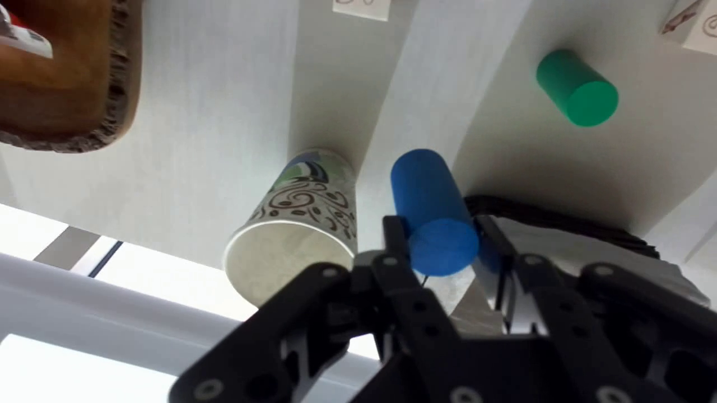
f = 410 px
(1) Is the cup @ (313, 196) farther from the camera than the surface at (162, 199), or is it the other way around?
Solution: Farther: the surface at (162, 199)
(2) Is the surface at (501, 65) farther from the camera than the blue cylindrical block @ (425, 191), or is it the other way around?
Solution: Farther: the surface at (501, 65)
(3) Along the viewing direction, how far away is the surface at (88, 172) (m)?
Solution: The depth is 0.365 m.
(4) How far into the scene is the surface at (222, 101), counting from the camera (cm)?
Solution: That's 31.5 cm.
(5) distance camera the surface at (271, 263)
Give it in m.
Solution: 0.265 m, roughly.
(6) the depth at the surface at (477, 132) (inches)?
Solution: Somewhere near 12.4 in.
